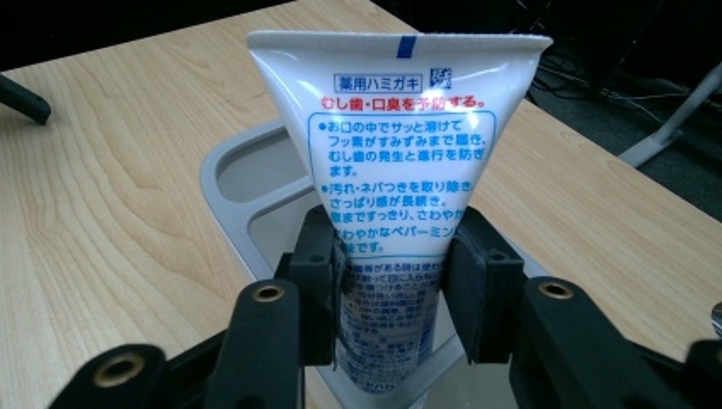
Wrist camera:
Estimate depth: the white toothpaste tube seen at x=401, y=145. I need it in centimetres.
Close to 8.0 centimetres.
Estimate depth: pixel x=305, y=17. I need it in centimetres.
Close to 45.2 centimetres.
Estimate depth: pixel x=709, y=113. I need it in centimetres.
Close to 154.3 centimetres.
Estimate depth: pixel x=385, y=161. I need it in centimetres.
Close to 8.0 centimetres.
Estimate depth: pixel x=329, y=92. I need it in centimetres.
Close to 7.7 centimetres.
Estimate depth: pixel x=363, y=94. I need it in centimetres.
Close to 7.7 centimetres.
